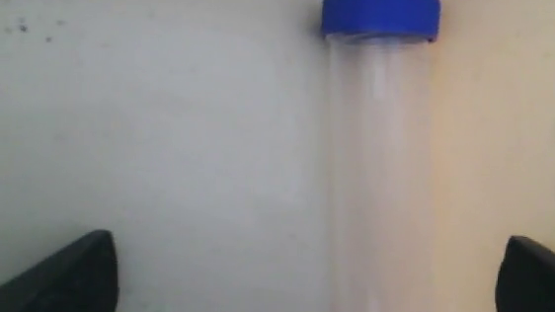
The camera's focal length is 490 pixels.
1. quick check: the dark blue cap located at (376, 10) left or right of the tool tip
right
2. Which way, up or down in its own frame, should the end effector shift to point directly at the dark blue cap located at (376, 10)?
up
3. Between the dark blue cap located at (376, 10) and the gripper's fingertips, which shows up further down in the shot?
the gripper's fingertips
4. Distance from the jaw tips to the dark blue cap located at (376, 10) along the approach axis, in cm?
1.9
